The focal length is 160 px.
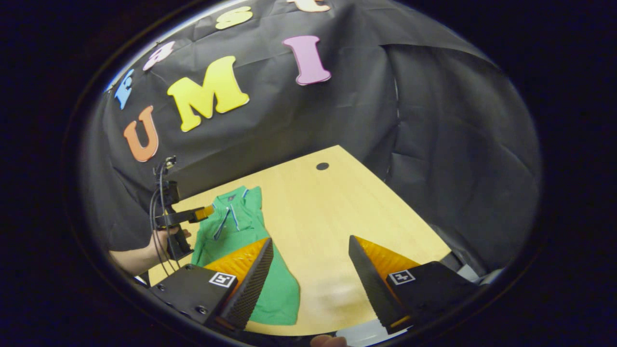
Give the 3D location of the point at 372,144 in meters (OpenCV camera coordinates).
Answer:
(0.337, -0.202, 0.763)

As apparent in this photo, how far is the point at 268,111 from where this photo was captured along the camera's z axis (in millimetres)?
582

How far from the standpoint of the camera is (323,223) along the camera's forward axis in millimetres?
376

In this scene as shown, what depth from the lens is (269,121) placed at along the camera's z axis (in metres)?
0.61

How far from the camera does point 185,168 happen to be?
0.61m

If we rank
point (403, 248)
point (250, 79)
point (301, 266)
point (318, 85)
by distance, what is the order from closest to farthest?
point (403, 248)
point (301, 266)
point (250, 79)
point (318, 85)

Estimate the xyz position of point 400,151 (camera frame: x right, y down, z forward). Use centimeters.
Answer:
(52.7, -17.4, 77.5)

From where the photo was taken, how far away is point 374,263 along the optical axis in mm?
86

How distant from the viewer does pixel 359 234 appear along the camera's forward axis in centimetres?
31.6

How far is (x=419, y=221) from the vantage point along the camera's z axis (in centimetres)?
28.3

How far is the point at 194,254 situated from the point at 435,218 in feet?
3.90

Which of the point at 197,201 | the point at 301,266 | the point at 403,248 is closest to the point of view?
the point at 403,248

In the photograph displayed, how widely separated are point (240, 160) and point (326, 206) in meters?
0.49

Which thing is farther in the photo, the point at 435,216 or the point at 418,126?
the point at 435,216

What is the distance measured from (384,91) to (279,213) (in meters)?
0.79

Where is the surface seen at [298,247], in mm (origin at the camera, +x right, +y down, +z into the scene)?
(-26, 188, 329)

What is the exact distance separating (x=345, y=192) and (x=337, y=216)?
0.10 metres

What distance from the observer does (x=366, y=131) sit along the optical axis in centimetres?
72.5

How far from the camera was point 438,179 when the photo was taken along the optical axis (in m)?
0.60

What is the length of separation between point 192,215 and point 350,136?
2.438 feet

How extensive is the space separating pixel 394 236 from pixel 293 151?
1.951 ft

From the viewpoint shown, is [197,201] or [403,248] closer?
[403,248]

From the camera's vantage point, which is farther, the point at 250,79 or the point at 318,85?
the point at 318,85
